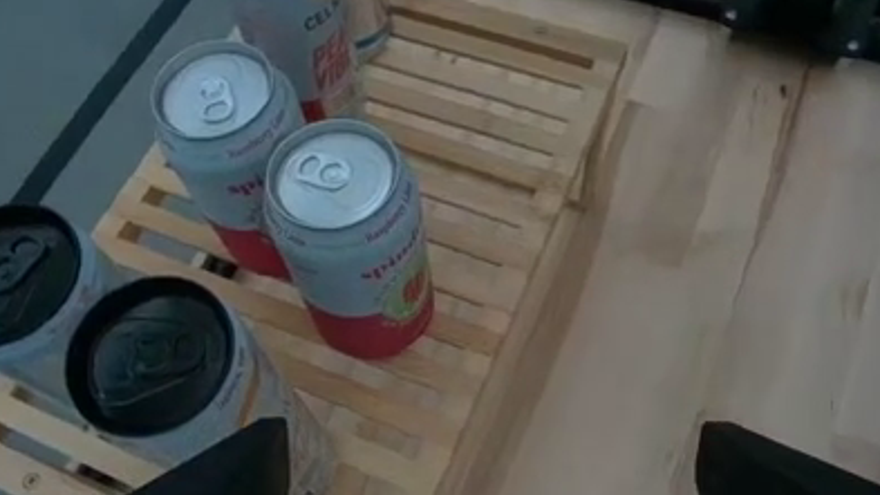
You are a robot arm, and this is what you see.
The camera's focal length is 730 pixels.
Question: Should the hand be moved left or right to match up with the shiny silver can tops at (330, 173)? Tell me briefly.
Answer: The answer is left.

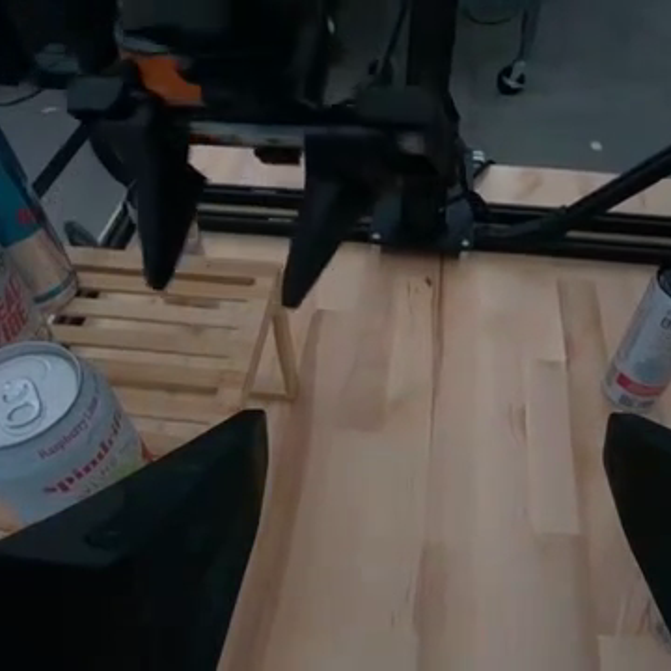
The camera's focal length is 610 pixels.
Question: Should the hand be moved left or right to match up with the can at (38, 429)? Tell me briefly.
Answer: The answer is left.

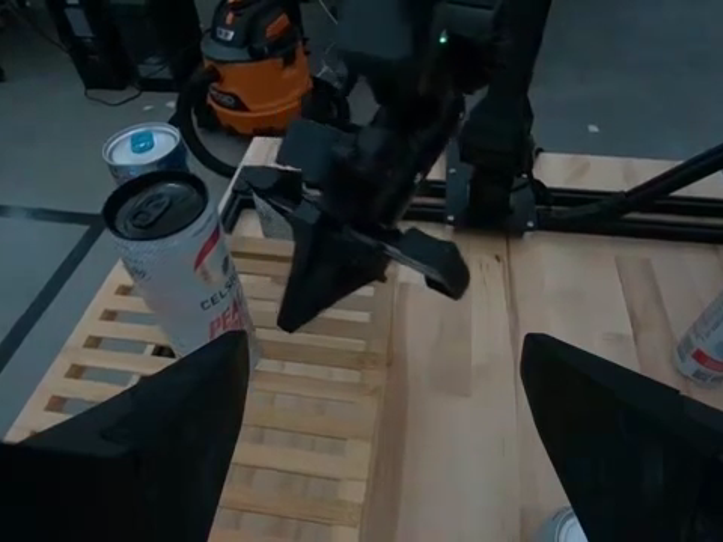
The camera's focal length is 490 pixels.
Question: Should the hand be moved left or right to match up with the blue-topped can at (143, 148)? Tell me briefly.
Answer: The answer is left.

